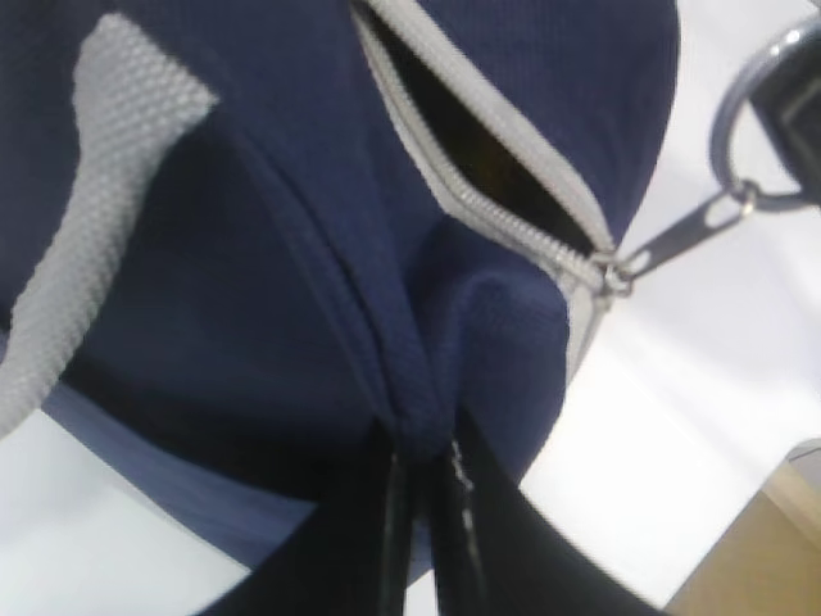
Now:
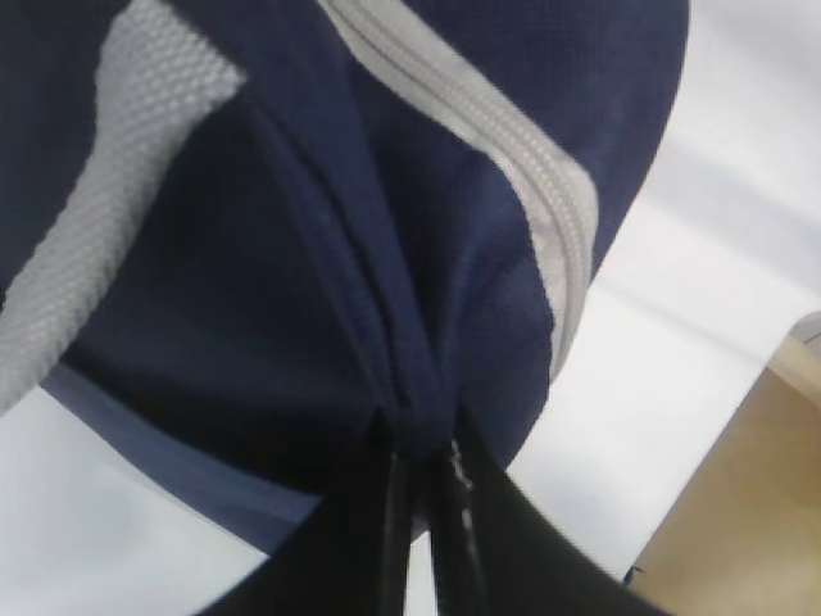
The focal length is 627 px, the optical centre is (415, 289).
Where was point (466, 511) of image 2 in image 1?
on the gripper
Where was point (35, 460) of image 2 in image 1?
[55, 488]
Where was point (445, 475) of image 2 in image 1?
on the gripper
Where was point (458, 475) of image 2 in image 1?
on the gripper
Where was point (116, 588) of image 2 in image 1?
out of view
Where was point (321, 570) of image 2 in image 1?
on the gripper
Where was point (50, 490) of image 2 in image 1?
[64, 521]
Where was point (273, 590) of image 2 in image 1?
on the gripper
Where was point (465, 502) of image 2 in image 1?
on the gripper
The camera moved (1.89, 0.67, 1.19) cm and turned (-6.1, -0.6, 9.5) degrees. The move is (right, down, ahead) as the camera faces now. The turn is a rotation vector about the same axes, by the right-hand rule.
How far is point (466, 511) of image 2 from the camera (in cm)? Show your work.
Same point in image 1: it moves with the camera, so can't triangulate
Estimated depth ≈ 8.2 cm
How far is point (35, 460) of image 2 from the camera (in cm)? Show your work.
Same point in image 1: (55, 488)
Lens distortion: small
Without the rotation = (55, 488) rotated by (6.1, 0.6, -9.5) degrees = (106, 469)
Disparity in x = 106 - 35 = 71 px
Pixels from centre = 106 - 415 = -309 px
Depth = (focal length * move right - pixels from centre * move ahead) / disparity = (627 * 1.89 - (-309) * 1.19) / 71 = (1185.03 - (-367.71)) / 71 = 1552.74 / 71 = 21.9 cm
